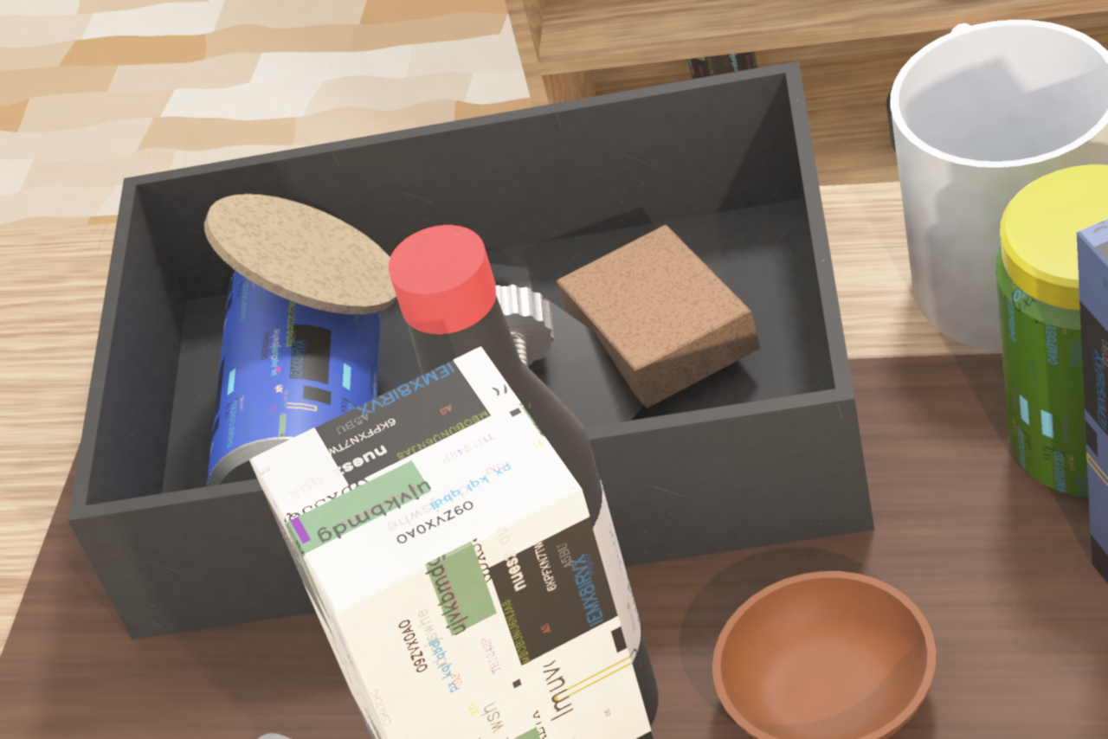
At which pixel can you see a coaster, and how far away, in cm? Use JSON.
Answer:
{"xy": [300, 253], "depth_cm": 93.7}

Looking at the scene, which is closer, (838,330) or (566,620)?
(566,620)

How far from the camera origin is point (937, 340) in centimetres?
94.7

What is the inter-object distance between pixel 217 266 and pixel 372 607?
18.00 inches

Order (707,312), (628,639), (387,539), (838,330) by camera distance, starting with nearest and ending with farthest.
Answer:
(387,539) → (628,639) → (838,330) → (707,312)

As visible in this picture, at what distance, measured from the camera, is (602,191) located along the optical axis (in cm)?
101.1

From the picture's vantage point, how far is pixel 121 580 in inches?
35.07

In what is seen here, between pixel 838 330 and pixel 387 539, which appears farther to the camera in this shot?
pixel 838 330

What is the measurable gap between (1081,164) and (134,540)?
1.279 feet

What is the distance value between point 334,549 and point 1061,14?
5.573ft

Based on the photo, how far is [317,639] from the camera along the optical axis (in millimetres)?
898

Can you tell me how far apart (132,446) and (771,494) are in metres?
0.267

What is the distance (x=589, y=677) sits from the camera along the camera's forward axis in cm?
66.4

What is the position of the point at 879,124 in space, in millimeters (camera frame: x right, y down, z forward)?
(351, -265, 2461)

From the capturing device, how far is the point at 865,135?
2453 millimetres

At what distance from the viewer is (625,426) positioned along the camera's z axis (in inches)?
33.14

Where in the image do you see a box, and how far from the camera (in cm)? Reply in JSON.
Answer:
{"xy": [660, 314], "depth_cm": 93.5}

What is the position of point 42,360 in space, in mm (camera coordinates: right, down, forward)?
(-236, -4, 1050)

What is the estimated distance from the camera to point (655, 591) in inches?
34.71
